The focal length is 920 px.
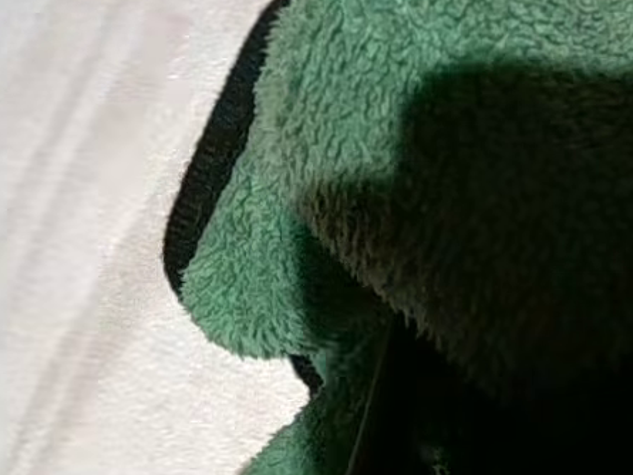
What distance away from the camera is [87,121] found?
17.5 centimetres

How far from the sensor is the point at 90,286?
0.174m

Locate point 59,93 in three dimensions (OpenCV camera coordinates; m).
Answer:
(-0.045, -0.026, 0.176)

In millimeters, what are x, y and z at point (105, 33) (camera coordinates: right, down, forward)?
(-37, -36, 175)

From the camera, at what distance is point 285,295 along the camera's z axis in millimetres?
122

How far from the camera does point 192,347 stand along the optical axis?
17.0 cm

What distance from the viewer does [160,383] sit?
0.561 ft

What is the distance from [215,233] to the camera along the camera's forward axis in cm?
12.3

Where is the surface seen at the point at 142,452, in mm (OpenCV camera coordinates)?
(-31, 39, 171)

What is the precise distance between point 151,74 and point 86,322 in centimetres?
4.6

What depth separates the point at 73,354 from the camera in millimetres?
175

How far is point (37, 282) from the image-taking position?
0.579ft

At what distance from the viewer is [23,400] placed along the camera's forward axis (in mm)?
176
